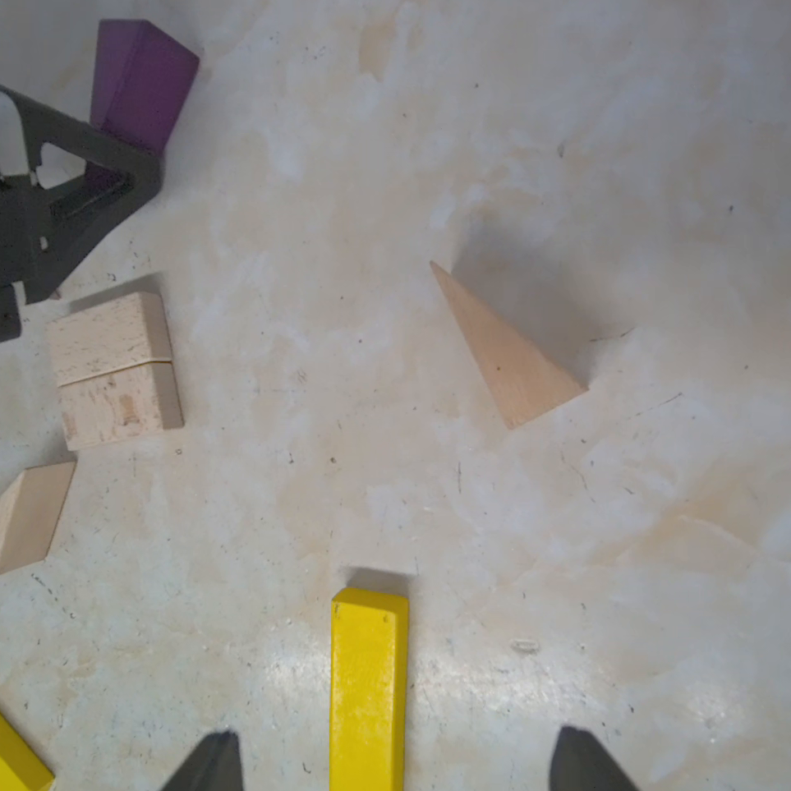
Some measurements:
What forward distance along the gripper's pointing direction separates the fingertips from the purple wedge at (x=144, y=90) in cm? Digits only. 19.5
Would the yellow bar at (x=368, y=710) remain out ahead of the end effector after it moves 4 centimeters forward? yep
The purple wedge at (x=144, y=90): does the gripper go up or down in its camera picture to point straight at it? up
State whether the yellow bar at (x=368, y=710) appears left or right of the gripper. left
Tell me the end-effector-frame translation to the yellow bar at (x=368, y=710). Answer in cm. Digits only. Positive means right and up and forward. (-1.5, -11.3, 8.8)
